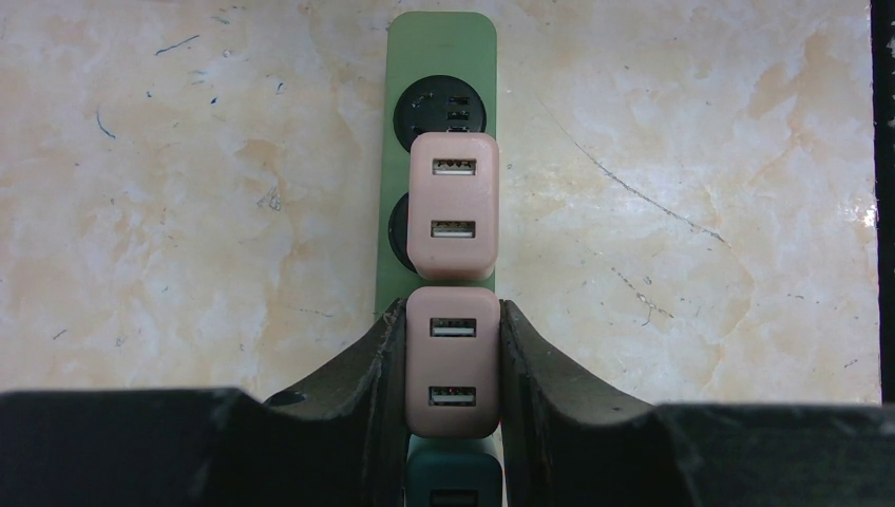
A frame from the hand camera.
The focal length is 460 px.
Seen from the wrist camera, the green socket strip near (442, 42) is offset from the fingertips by 0.005 m to the left.
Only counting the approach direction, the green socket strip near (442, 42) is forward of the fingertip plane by 0.106 m.
